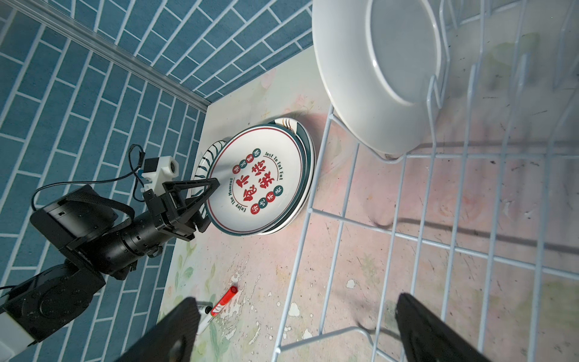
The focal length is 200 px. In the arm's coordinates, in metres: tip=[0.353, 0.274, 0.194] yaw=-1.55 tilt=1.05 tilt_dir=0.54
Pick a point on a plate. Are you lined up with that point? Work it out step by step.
Plate: at (258, 167)
Spot straight below the gripper: (401, 288)
Gap right in the image ≈ -0.216 m
Gap up in the image ≈ 0.200 m
Image right, in the arm's axes = (cos(yaw), sin(yaw)) = (cos(-1.55), sin(-1.55)) = (0.021, -1.000)
Image up, in the arm's axes = (-sin(yaw), cos(yaw)) = (1.000, 0.021)
Move = gap right * image right + gap up * image up = -0.216 * (0.021, -1.000) + 0.200 * (1.000, 0.021) = (0.195, 0.220) m
Goal = tip + move = (0.353, 0.274) + (0.195, 0.220) = (0.548, 0.494) m
Distance to move = sqrt(0.195^2 + 0.220^2) = 0.294 m
Lined up (within 0.02 m)? 0.294 >= 0.02, so no
